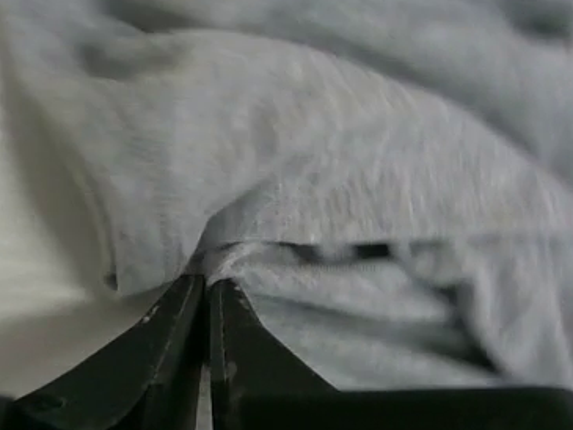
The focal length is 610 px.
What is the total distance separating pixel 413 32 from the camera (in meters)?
0.18

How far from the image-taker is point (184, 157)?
134mm

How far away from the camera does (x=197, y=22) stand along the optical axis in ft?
0.48

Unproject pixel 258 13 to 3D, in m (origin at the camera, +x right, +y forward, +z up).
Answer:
(-0.007, 0.156, 0.051)

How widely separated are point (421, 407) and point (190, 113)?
0.372 ft

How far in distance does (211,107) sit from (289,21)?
38 mm

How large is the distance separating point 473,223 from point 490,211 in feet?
0.03

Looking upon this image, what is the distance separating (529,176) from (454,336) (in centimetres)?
6.1

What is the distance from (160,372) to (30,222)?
0.206 feet

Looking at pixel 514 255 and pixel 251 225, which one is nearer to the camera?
pixel 251 225

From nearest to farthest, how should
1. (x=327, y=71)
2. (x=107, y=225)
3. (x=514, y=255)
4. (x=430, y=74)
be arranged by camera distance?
(x=107, y=225)
(x=327, y=71)
(x=430, y=74)
(x=514, y=255)

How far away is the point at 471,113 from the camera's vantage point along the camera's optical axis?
8.17 inches

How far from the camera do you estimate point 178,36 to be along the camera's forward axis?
142 millimetres

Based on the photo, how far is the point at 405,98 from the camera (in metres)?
0.18

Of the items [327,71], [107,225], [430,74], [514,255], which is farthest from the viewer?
[514,255]

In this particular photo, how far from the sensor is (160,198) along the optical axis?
0.428ft

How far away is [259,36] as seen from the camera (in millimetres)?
157

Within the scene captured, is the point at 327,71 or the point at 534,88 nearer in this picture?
the point at 327,71

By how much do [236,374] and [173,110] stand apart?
0.07 meters

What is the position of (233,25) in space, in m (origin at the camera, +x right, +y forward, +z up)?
(-0.014, 0.153, 0.047)

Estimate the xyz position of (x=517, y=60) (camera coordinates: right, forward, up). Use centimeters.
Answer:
(7.7, 21.3, 5.2)

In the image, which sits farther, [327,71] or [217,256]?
[327,71]

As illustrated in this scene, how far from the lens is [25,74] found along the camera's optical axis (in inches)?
4.96
